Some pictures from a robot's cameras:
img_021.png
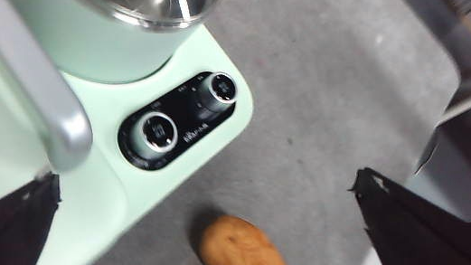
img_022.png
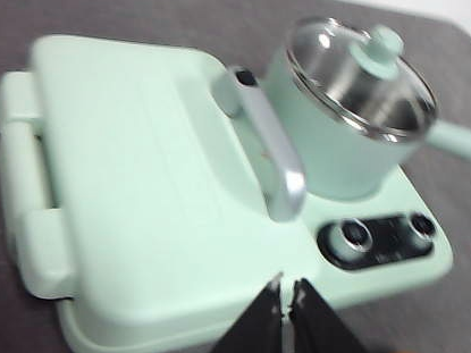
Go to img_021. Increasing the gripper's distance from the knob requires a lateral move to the right.
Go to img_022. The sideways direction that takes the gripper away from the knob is left.
